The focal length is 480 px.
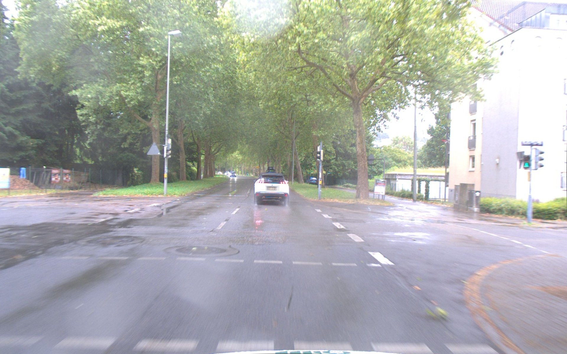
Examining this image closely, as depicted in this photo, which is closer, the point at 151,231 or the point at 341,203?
the point at 151,231

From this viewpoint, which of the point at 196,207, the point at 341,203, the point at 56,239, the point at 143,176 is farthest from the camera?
the point at 143,176

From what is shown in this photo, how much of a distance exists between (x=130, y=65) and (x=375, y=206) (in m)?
19.0

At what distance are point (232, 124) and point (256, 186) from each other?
118ft

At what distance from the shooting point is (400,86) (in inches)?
1143

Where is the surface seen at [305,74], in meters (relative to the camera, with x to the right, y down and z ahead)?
(1.21, -6.74, 33.73)

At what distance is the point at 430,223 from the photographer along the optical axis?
17.7 m

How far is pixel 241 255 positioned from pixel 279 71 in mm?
20290

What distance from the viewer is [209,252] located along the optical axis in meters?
9.16

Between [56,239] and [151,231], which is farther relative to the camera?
[151,231]

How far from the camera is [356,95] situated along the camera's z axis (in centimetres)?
2827

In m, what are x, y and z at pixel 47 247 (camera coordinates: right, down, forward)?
(-4.78, 1.39, 9.48)

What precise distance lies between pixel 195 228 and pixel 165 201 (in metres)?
11.1

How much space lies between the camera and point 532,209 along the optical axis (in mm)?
20231

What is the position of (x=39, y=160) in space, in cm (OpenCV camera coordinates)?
(-2013, -105, 3852)

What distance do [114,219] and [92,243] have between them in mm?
5133

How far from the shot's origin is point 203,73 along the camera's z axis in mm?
32337

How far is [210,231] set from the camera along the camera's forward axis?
12.4 m

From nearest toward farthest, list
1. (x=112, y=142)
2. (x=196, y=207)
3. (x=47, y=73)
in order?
1. (x=196, y=207)
2. (x=47, y=73)
3. (x=112, y=142)

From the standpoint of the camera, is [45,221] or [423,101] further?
[423,101]

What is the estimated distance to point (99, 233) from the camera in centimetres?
1144

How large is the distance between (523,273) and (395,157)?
66.7 meters

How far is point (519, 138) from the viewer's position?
95.6 feet
